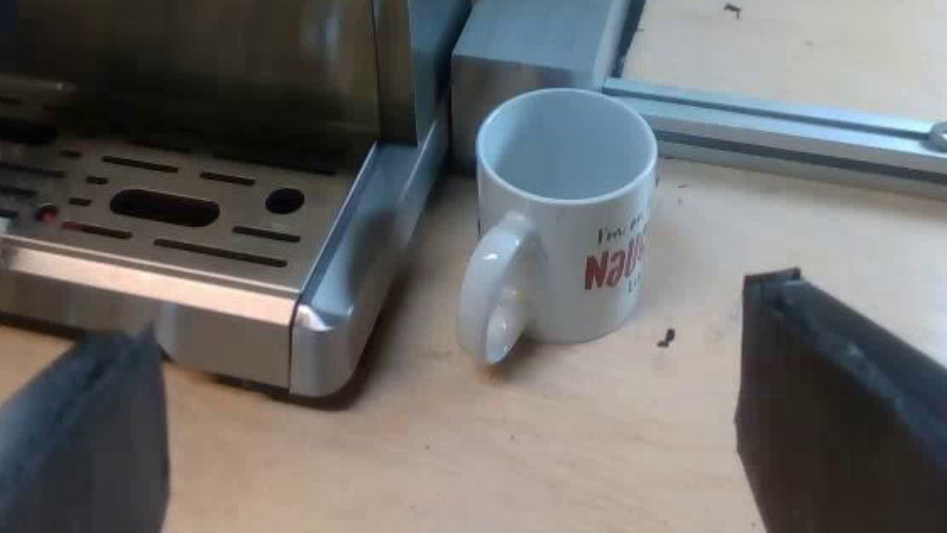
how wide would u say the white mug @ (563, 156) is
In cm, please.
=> 7.4 cm.
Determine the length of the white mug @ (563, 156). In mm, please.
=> 121 mm.
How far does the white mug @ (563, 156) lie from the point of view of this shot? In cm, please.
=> 51.3 cm.
